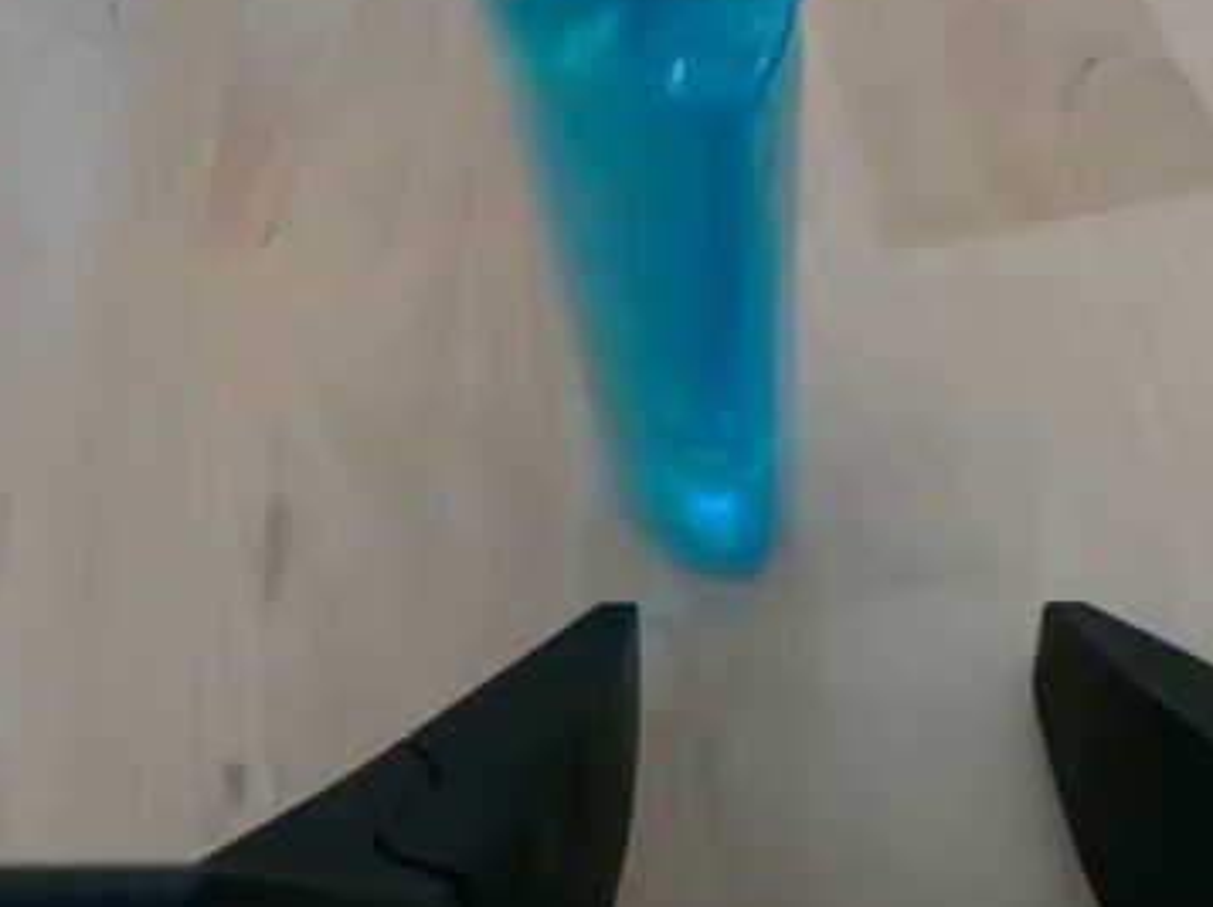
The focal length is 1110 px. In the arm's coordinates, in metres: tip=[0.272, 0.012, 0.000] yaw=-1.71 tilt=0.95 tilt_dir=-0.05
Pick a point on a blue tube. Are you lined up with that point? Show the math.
Blue tube: at (654, 49)
Spot straight below the gripper: (840, 666)
Offset right in the picture ≈ -0.008 m
Offset up in the picture ≈ 0.016 m
Picture right, in the arm's axes = (cos(yaw), sin(yaw)) = (cos(-1.71), sin(-1.71)) = (-0.139, -0.990)
Picture up, in the arm's axes = (-sin(yaw), cos(yaw)) = (0.990, -0.139)
Move = offset right × picture right + offset up × picture up = -0.008 × (-0.139, -0.990) + 0.016 × (0.990, -0.139) = (0.017, 0.006) m
New position = tip + move = (0.272, 0.012) + (0.017, 0.006) = (0.289, 0.018) m
Length of the move = √(0.017² + 0.006²) = 0.018 m
Lined up (within 0.02 m)? 0.018 < 0.02, so yes
